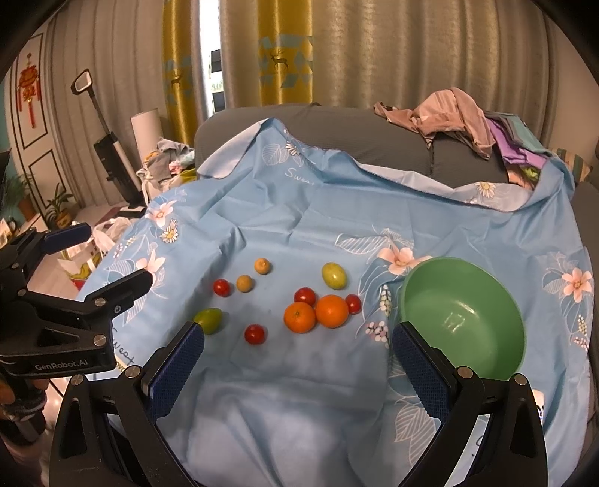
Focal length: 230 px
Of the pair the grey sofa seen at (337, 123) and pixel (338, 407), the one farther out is the grey sofa seen at (337, 123).
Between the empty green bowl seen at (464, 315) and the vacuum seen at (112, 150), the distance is 164 cm.
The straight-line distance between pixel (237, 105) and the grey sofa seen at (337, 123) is 59 cm.
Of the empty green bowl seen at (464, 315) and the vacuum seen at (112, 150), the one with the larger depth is the vacuum.
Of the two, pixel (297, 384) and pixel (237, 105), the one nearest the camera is pixel (297, 384).
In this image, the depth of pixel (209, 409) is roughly 21 cm.
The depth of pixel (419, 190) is 56 cm.
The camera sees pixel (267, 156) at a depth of 61 cm.
